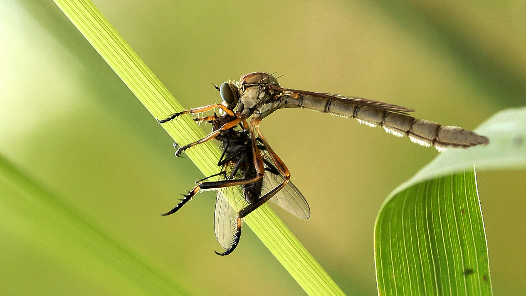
distance from point (250,189) to the robber fly near (266,164), in mm?
2
Checking: how far is point (387,251) from point (464,236), in mm?
3
How far does the camera sit from the robber fly near (266,164), in mm?
19
How far into the scene is point (464,236), counting from the camera, in mm?
12
What's the range from the camera to point (264,92), in mm?
21
